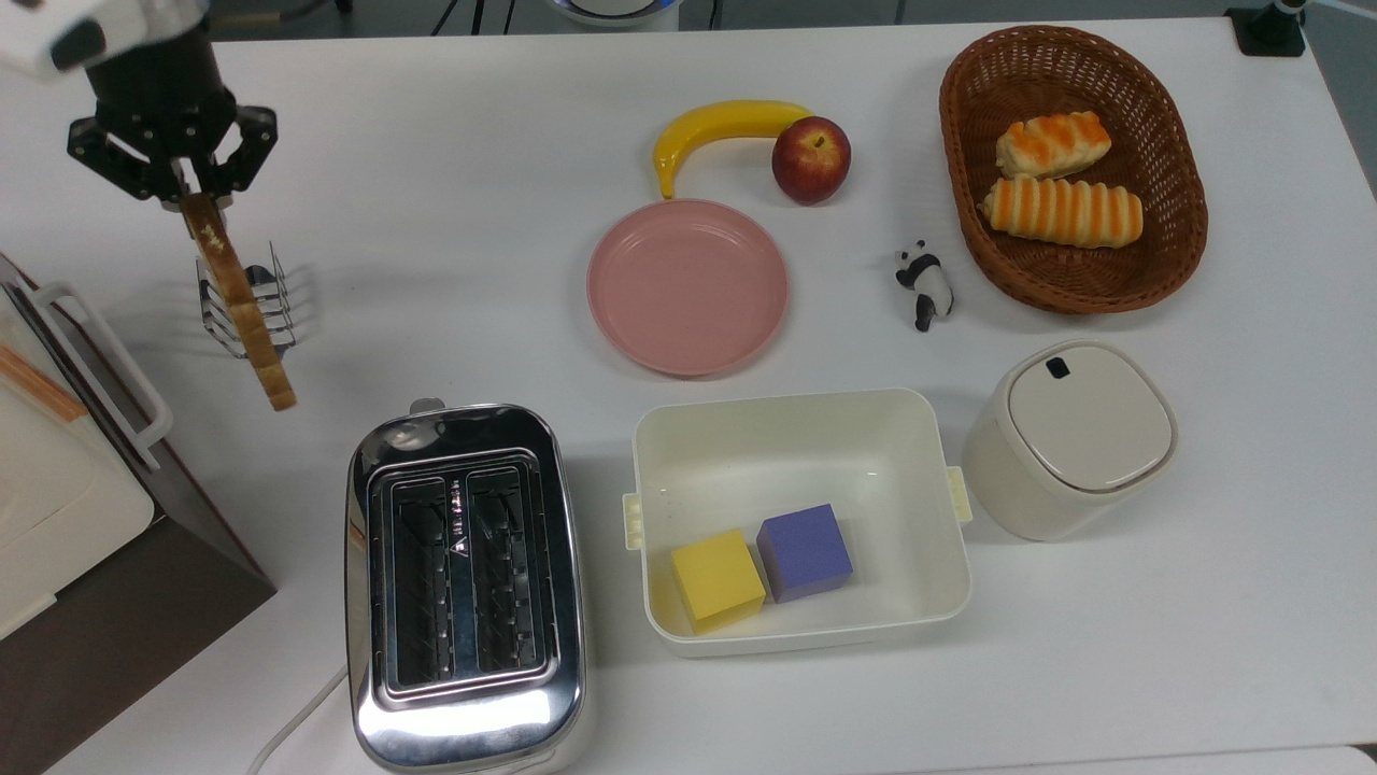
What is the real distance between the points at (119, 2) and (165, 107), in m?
0.078
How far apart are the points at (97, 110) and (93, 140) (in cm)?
2.8
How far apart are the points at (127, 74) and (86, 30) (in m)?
0.052
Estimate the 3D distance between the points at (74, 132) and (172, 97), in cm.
9.1
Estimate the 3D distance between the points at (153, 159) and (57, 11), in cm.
14.1
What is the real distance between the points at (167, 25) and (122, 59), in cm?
3.7
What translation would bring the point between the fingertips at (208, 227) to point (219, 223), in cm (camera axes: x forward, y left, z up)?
-1.4, -1.5, 0.1
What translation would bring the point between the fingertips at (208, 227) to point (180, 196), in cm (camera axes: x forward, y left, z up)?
-4.3, -0.2, 1.5
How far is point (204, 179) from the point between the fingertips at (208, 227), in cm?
5.8
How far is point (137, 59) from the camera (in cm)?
56.2
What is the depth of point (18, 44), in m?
0.500
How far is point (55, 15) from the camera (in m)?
0.507
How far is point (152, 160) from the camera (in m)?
0.639
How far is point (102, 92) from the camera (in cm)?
58.3
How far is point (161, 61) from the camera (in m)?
0.570
